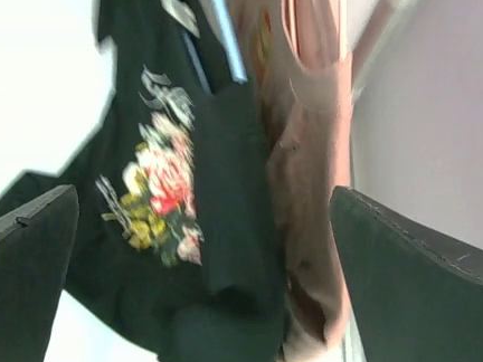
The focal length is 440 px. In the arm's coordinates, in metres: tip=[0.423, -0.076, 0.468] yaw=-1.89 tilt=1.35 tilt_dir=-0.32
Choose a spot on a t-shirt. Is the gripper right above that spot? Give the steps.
T-shirt: at (180, 208)
Where the gripper would land: (200, 316)
Gap right in the image ≈ -0.025 m
Gap up in the image ≈ 0.120 m
Image right, in the arm's axes = (cos(yaw), sin(yaw)) = (cos(-1.89), sin(-1.89)) = (-0.314, -0.949)
Image up, in the arm's axes = (-sin(yaw), cos(yaw)) = (0.949, -0.314)
Move = gap right × image right + gap up × image up = -0.025 × (-0.314, -0.949) + 0.120 × (0.949, -0.314) = (0.122, -0.014) m
Target = tip + move = (0.423, -0.076) + (0.122, -0.014) = (0.545, -0.090) m
Distance to move = √(0.122² + (-0.014)²) = 0.123 m
Lined up (within 0.02 m)? 0.123 ≥ 0.02, so no
